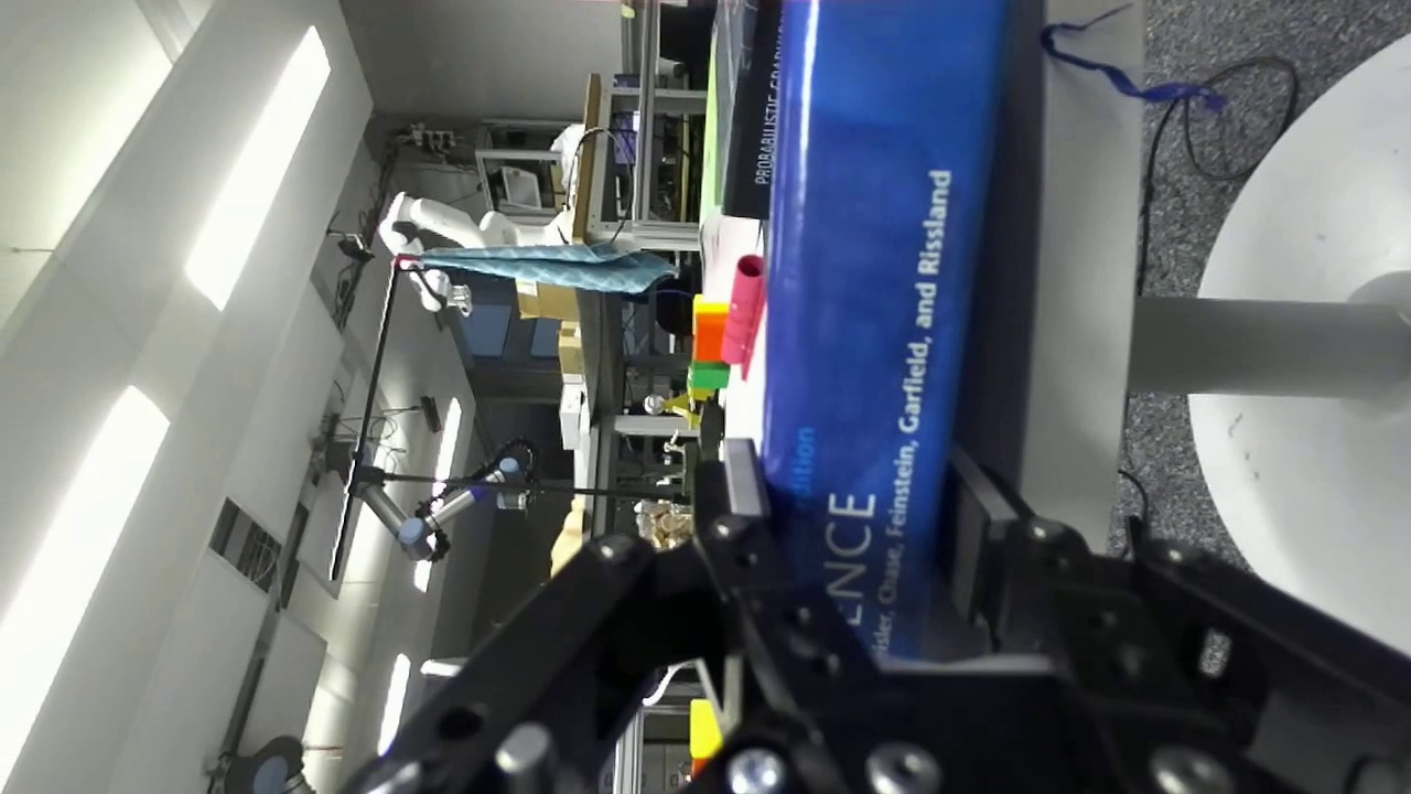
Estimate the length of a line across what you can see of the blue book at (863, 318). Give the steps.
Real span ≈ 3.4 cm
Opposite edges: (767, 308), (965, 330)
Apparent span = √((965 − 767)² + (330 − 308)²) = 199 px
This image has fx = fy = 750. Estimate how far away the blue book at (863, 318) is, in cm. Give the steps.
Distance = focal length × real span ÷ apparent span = 750 × 3.4 ÷ 199 = 12.8 cm
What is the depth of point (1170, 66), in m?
1.235
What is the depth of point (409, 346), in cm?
485.9
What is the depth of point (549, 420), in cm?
564.8
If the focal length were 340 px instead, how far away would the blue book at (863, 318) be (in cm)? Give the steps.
Distance = focal length × real span ÷ apparent span = 340 × 3.4 ÷ 199 = 5.8 cm
